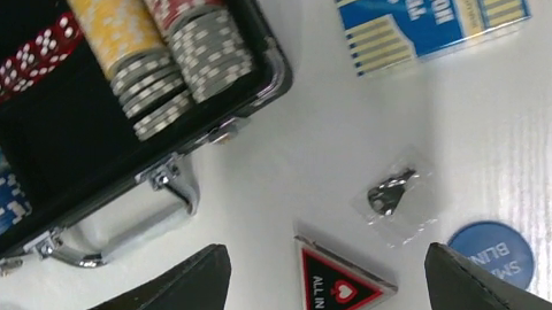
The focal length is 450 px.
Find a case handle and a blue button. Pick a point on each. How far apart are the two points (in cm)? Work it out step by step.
Case handle: pixel (165, 177), depth ≈ 26.7 cm
Blue button: pixel (493, 246), depth ≈ 25.3 cm
Gap across the image ≈ 19.4 cm
Depth gap = 26.7 - 25.3 = 1.4 cm
Distance = √(gap across the image² + depth gap²) = √(19.4² + 1.4²) = 19.5 cm
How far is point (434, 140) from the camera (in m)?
0.256
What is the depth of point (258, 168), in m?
0.284
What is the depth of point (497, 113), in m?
0.245
